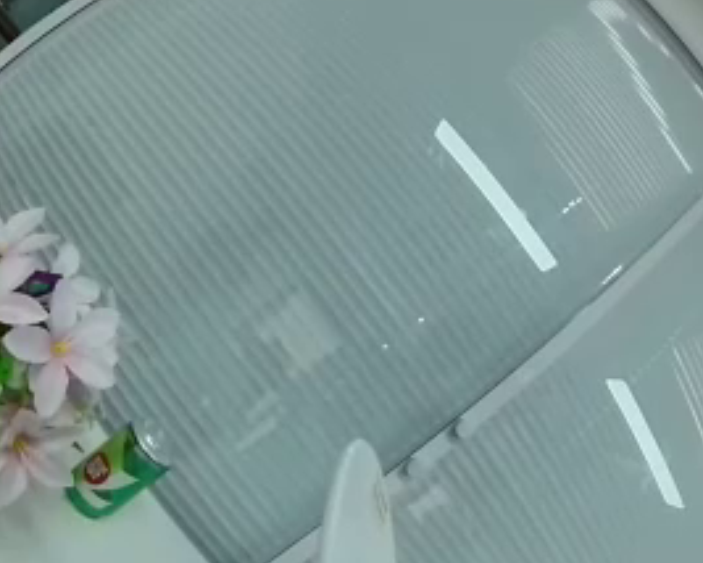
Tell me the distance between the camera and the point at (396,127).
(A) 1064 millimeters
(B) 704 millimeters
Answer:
(B) 704 millimeters
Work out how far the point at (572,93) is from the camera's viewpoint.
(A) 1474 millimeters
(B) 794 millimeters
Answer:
(B) 794 millimeters
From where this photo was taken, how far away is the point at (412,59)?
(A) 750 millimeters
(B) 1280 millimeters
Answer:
(A) 750 millimeters
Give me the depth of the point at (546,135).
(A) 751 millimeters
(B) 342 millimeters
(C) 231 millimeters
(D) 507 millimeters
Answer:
(A) 751 millimeters
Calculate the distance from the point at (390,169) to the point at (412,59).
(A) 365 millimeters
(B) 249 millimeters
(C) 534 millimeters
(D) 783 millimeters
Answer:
(B) 249 millimeters
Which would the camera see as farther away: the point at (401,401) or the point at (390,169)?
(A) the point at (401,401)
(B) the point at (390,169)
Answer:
(B) the point at (390,169)
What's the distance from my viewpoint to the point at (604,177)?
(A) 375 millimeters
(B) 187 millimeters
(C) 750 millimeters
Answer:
(C) 750 millimeters
